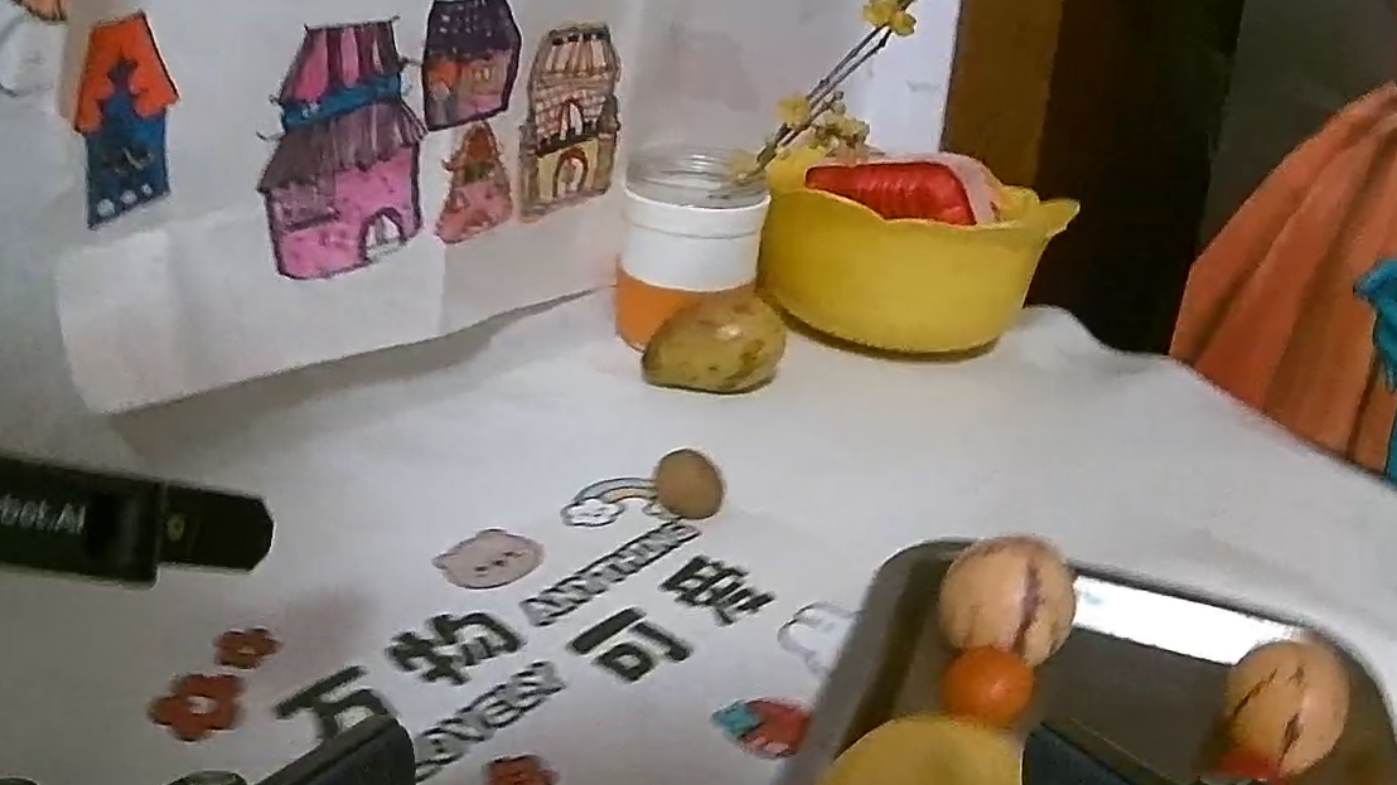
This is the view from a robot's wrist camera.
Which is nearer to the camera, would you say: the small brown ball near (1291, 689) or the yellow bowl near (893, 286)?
The small brown ball
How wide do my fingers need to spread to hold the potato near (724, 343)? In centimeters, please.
5.0 cm
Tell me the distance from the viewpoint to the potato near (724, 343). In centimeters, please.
47.3 cm
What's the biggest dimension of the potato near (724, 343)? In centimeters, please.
7.2 cm
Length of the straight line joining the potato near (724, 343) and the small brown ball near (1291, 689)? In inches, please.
12.3 in
